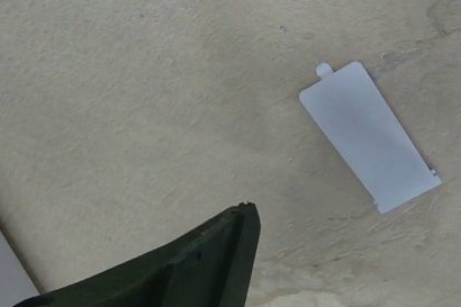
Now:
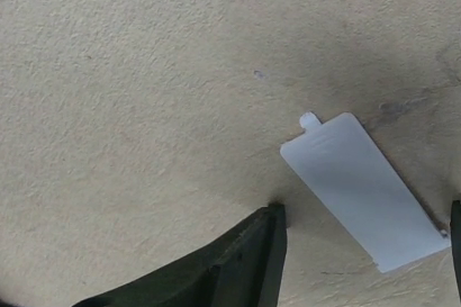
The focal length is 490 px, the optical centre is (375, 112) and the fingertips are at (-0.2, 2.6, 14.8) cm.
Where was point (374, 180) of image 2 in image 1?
[377, 124]
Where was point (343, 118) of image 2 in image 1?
[352, 66]
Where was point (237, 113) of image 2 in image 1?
[264, 64]
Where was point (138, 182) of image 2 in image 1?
[172, 133]
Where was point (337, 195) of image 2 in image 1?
[346, 139]
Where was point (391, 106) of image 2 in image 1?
[391, 56]
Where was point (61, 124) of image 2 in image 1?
[108, 78]
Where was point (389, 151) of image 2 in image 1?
[389, 96]
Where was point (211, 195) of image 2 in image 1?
[235, 144]
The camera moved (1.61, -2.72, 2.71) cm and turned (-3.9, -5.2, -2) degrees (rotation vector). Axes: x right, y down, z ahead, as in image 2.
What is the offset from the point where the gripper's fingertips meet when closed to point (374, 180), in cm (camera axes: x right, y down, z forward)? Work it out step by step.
Match in image 1: (377, 124)
Lens distortion: small
Corrected for the turn = (377, 124) rotated by (3.9, 5.2, 2) degrees = (422, 91)
Parallax in y = 91 − 180 = -89 px
Pixels from centre = 91 − 112 = -21 px
Depth = (focal length × move down − pixels from centre × move ahead) / parallax = (490 × (-2.72) − (-21) × 2.71) / (-89) = (-1332.8 − (-56.91)) / (-89) = -1275.89 / (-89) = 14.3 cm
Right of the camera = (x − centre x) × depth / focal length = (374 − 375) × 14.3 / 490 = 0.0 cm
Down from the camera = (y − centre y) × depth / focal length = (180 − 112) × 14.3 / 490 = 2.0 cm
Offset = (right, down, depth) − fingertips = (0.0, 2.0, 14.3) − (-0.2, 2.6, 14.8) = (0.2, -0.6, -0.5) cm
Between the fingers? yes
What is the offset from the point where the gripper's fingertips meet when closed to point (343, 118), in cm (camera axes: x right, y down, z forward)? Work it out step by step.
Match in image 1: (352, 66)
Lens distortion: small
Corrected for the turn = (352, 66) rotated by (3.9, 5.2, 2) degrees = (399, 32)
Parallax in y = 32 − 118 = -86 px
Pixels from centre = 32 − 112 = -80 px
Depth = (focal length × move down − pixels from centre × move ahead) / parallax = (490 × (-2.72) − (-80) × 2.71) / (-86) = (-1332.8 − (-216.8)) / (-86) = -1116 / (-86) = 13.0 cm
Right of the camera = (x − centre x) × depth / focal length = (343 − 375) × 13.0 / 490 = -0.8 cm
Down from the camera = (y − centre y) × depth / focal length = (118 − 112) × 13.0 / 490 = 0.2 cm
Offset = (right, down, depth) − fingertips = (-0.8, 0.2, 13.0) − (-0.2, 2.6, 14.8) = (-0.6, -2.4, -1.8) cm
Between the fingers? no
